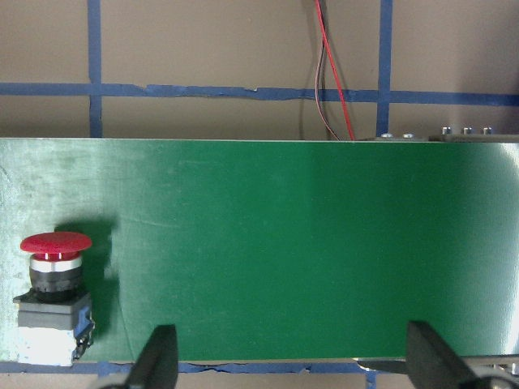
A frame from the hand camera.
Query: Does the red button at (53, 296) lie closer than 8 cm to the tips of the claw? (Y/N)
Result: N
